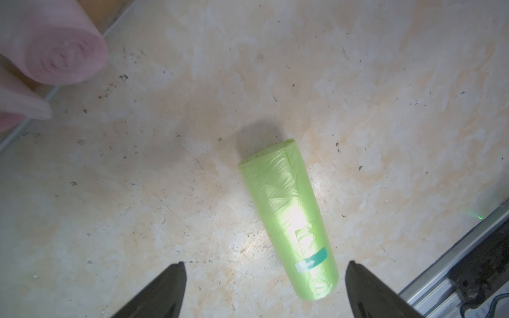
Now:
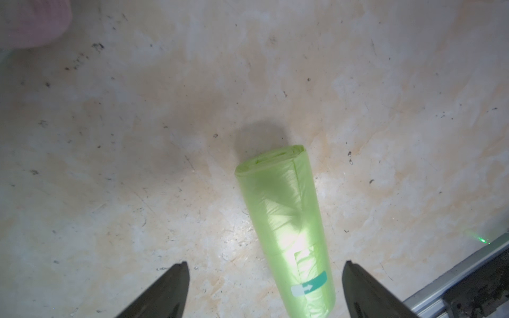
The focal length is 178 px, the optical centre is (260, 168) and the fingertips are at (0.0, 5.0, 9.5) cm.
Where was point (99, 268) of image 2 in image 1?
[125, 266]
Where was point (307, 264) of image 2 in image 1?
[307, 241]
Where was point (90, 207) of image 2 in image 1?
[118, 210]
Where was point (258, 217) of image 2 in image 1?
[260, 201]
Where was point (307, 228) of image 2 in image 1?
[303, 208]
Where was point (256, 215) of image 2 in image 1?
[258, 200]
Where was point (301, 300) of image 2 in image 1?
[305, 275]
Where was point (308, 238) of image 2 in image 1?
[306, 217]
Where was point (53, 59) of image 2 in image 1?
[90, 90]
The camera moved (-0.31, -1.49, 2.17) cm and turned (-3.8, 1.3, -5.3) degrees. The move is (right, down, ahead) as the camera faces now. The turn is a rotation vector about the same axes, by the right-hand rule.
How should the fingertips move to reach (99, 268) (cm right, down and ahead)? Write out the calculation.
Match in image 1: (125, 266)
Lens distortion: small
With the camera's turn undone = (125, 266) rotated by (3.8, -1.3, 5.3) degrees = (115, 240)
Parallax in y = 240 - 268 = -28 px
Pixels from centre = 240 - 168 = 72 px
Depth = (focal length * move down - pixels from centre * move ahead) / parallax = (178 * (-1.49) - 72 * 2.17) / (-28) = (-265.22 - 156.24) / (-28) = -421.46 / (-28) = 15.1 cm
Right of the camera ~ -13.8 cm
Down from the camera ~ 8.0 cm
From the fingertips = (right, down, depth) - fingertips = (-13.8, 8.0, 15.1) - (0.0, 5.0, 9.5) = (-13.8, 3.0, 5.6) cm
Would the fingertips close on that exact spot? no
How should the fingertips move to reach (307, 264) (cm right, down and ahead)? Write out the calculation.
Match in image 1: (307, 241)
Lens distortion: small
With the camera's turn undone = (307, 241) rotated by (3.8, -1.3, 5.3) degrees = (295, 231)
Parallax in y = 231 - 264 = -33 px
Pixels from centre = 231 - 168 = 63 px
Depth = (focal length * move down - pixels from centre * move ahead) / parallax = (178 * (-1.49) - 63 * 2.17) / (-33) = (-265.22 - 136.71) / (-33) = -401.93 / (-33) = 12.2 cm
Right of the camera ~ 3.2 cm
Down from the camera ~ 6.2 cm
From the fingertips = (right, down, depth) - fingertips = (3.2, 6.2, 12.2) - (0.0, 5.0, 9.5) = (3.2, 1.2, 2.7) cm
Would the fingertips close on that exact spot? no
